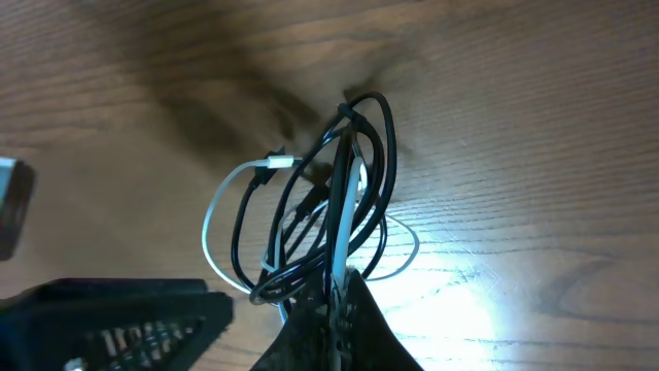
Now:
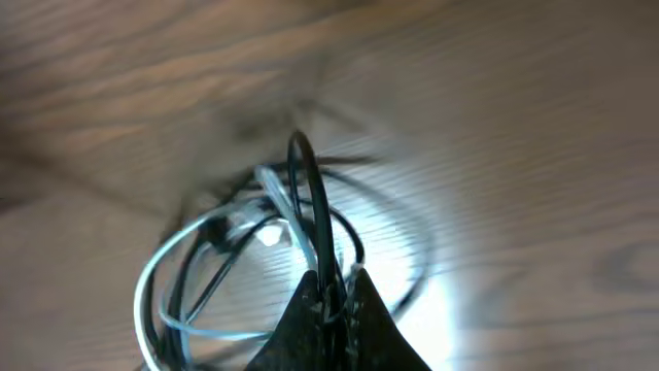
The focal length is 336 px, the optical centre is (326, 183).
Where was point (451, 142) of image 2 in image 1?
[548, 120]
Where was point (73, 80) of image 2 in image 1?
[212, 38]
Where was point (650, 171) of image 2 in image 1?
out of view
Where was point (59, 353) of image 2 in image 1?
[157, 275]
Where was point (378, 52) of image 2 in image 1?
[486, 27]
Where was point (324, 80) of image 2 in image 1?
[431, 51]
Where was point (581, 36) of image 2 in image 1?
out of view
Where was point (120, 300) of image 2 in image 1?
[215, 235]
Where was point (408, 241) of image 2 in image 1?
[488, 214]
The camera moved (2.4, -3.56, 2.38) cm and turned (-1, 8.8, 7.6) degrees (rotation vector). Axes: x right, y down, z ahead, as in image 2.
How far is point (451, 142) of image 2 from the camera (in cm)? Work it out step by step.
Match in image 1: (548, 120)
Lens distortion: small
With the camera's turn undone = (548, 120) rotated by (1, -8.8, -7.6) degrees = (472, 96)
Disparity in y = 96 - 142 = -46 px
Pixels from centre = 96 - 183 = -87 px
Depth = (focal length * move down - pixels from centre * move ahead) / disparity = (336 * (-3.56) - (-87) * 2.38) / (-46) = (-1196.16 - (-207.06)) / (-46) = -989.1 / (-46) = 21.5 cm
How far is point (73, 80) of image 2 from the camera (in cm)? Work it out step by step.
Match in image 1: (212, 38)
Lens distortion: small
With the camera's turn undone = (212, 38) rotated by (1, -8.8, -7.6) degrees = (129, 41)
Disparity in x = 129 - 73 = 56 px
Pixels from centre = 129 - 326 = -197 px
Depth = (focal length * move right - pixels from centre * move ahead) / disparity = (336 * 2.4 - (-197) * 2.38) / 56 = (806.4 - (-468.86)) / 56 = 1275.26 / 56 = 22.8 cm
